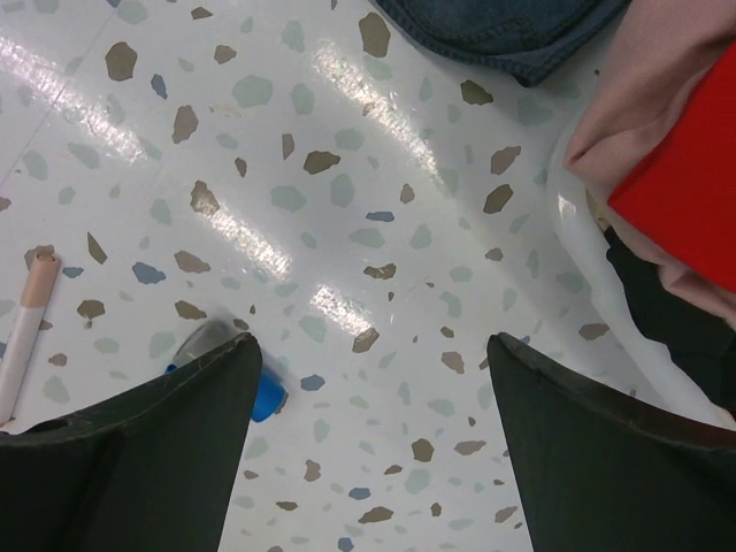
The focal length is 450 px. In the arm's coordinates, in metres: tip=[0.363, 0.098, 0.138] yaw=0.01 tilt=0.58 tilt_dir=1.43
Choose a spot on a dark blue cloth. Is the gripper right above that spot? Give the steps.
Dark blue cloth: at (524, 39)
Going straight down, the gripper lands at: (353, 248)
Offset right in the image ~ 0.079 m
Offset up in the image ~ 0.107 m
Image right, in the arm's axes = (cos(yaw), sin(yaw)) = (cos(0.01), sin(0.01)) = (1.000, 0.010)
Image up, in the arm's axes = (-sin(yaw), cos(yaw)) = (-0.010, 1.000)
Move = offset right * image right + offset up * image up = 0.079 * (1.000, 0.010) + 0.107 * (-0.010, 1.000) = (0.078, 0.108) m
Goal = tip + move = (0.363, 0.098) + (0.078, 0.108) = (0.441, 0.206) m
Distance to move = sqrt(0.078**2 + 0.108**2) = 0.133 m
Lined up (within 0.02 m)? 0.133 >= 0.02, so no
